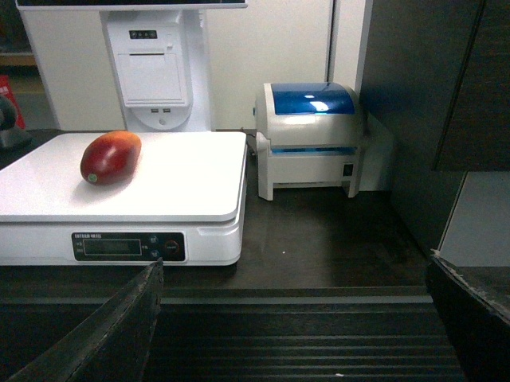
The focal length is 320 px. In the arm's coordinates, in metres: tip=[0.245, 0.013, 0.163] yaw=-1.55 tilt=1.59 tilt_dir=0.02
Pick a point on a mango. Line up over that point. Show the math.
Mango: pixel (110, 156)
Spot straight below the gripper: below the picture
Offset right in the picture ≈ -0.192 m
Offset up in the picture ≈ 0.284 m
Picture right, in the arm's axes = (cos(yaw), sin(yaw)) = (cos(-1.55), sin(-1.55)) = (0.021, -1.000)
Picture up, in the arm's axes = (-sin(yaw), cos(yaw)) = (1.000, 0.021)
Move = offset right × picture right + offset up × picture up = -0.192 × (0.021, -1.000) + 0.284 × (1.000, 0.021) = (0.280, 0.198) m
New position = tip + move = (0.245, 0.013) + (0.280, 0.198) = (0.525, 0.211) m
Distance to move = √(0.280² + 0.198²) = 0.343 m
Lined up before moving (within 0.02 m)? 0.343 ≥ 0.02, so no
